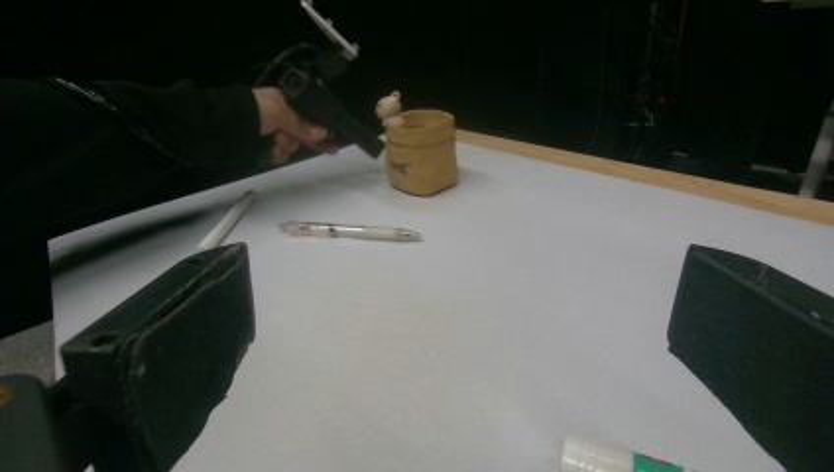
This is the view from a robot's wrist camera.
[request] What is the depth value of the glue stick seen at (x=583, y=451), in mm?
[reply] 169 mm
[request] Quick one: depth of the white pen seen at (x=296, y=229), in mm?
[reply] 420 mm
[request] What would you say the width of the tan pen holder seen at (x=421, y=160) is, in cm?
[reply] 7 cm
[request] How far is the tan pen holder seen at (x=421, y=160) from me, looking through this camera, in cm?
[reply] 45 cm
